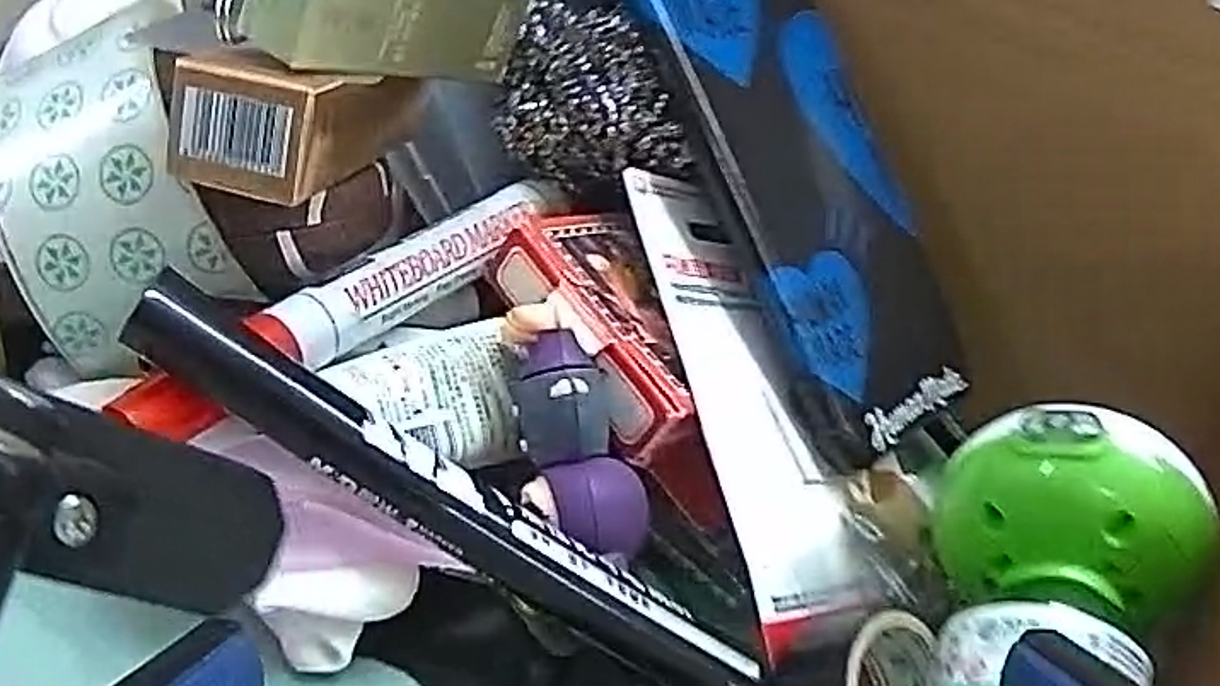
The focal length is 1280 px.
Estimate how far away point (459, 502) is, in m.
0.231
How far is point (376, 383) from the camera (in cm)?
25.5
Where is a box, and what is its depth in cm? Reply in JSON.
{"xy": [272, 132], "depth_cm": 23.8}
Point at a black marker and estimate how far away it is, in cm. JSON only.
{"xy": [176, 331], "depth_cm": 21.4}
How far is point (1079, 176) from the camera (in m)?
0.333
